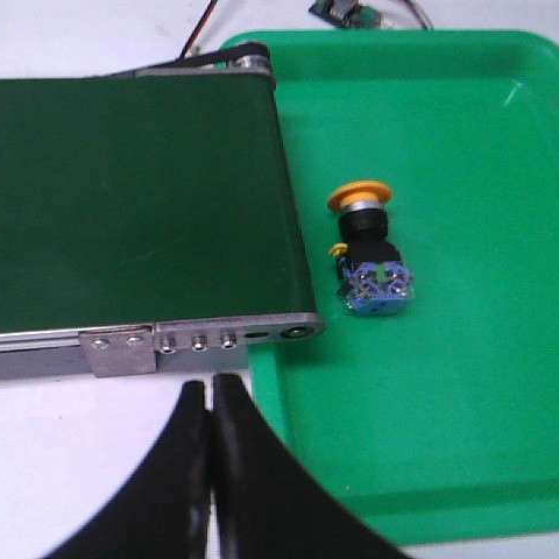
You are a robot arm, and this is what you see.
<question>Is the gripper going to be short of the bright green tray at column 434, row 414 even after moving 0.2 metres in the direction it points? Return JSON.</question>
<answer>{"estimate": false}</answer>
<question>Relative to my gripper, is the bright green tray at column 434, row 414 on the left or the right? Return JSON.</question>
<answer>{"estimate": "right"}</answer>
